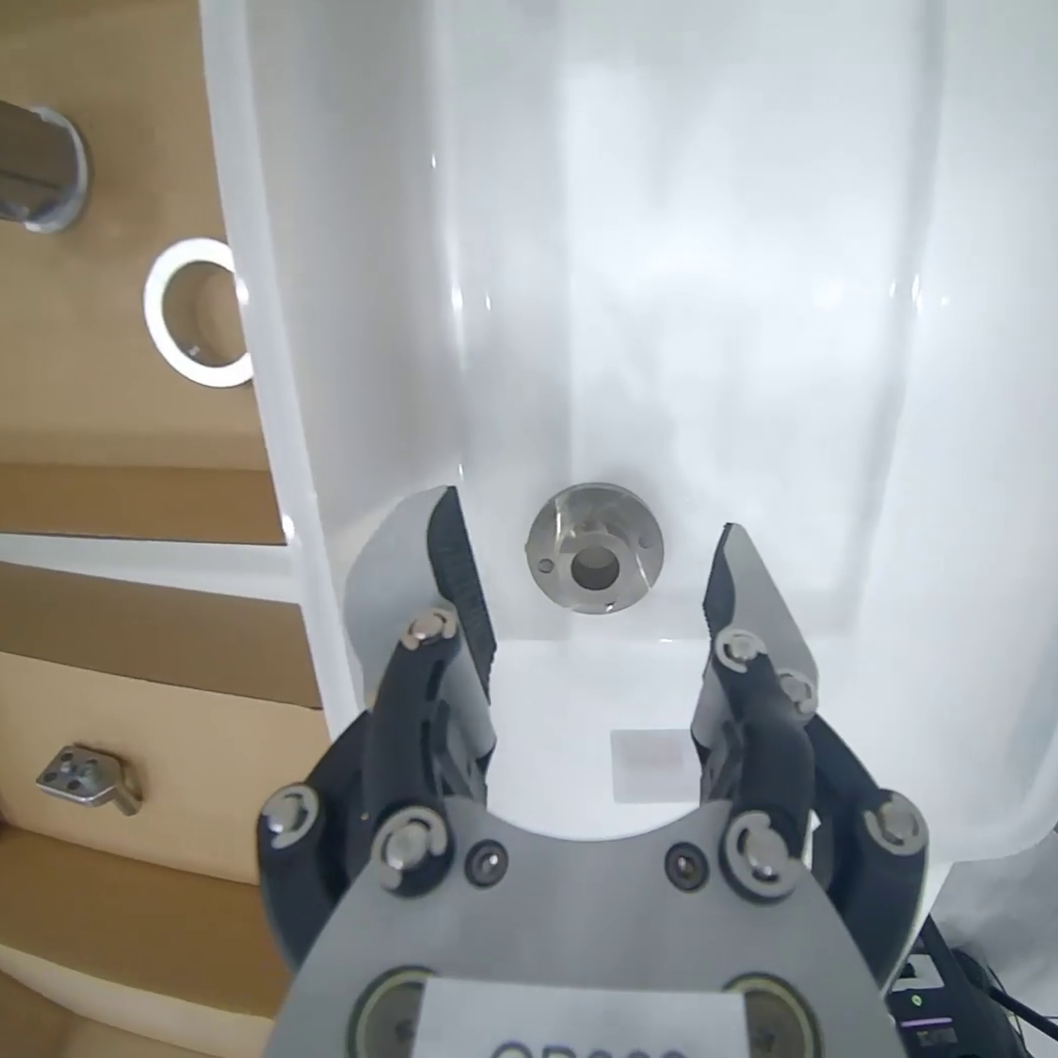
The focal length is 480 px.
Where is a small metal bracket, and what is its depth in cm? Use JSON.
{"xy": [83, 776], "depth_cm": 22.9}
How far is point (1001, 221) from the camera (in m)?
0.152
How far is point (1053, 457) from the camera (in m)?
0.177
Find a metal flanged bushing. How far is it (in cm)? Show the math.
Location: (595, 545)
Opposite edges: (526, 548), (662, 548)
Span in pixels = 662 - 526 = 136 px
Real span ~ 5.3 cm
Depth = focal length * real span / span in pixels = 480 * 5.3 / 136 = 18.7 cm
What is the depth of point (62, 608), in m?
0.173
